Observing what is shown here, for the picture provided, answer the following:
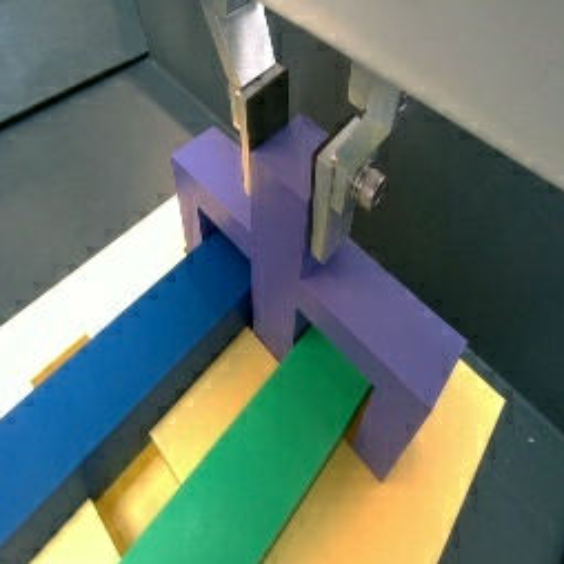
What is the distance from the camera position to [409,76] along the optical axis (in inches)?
2.82

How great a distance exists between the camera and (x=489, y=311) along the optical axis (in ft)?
0.856

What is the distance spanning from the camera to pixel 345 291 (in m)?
0.148

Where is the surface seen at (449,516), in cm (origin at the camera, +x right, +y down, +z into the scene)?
(8.2, 8.6, 17.0)

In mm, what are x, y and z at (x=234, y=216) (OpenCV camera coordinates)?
(-23, -24, 167)

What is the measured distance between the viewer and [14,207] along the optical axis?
1.002 feet

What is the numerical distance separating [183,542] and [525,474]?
9.08 inches

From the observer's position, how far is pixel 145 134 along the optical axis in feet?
1.204

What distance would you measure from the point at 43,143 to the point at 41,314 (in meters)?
0.217

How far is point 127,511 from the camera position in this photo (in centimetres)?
17.7

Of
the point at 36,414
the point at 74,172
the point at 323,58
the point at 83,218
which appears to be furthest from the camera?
the point at 74,172

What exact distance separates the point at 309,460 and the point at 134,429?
8.4 centimetres

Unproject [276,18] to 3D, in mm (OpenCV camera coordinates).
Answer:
(-5, -172, 300)

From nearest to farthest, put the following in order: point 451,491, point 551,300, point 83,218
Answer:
point 451,491
point 551,300
point 83,218

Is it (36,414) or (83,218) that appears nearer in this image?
(36,414)

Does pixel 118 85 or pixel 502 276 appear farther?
pixel 118 85

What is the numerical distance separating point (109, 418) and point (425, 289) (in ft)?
0.794

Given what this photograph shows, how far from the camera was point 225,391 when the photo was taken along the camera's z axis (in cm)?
18.8

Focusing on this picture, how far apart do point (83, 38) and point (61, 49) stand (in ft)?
0.088

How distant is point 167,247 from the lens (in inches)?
9.10

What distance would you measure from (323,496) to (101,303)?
15.2cm

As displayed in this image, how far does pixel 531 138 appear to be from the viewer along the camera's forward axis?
2.45 inches
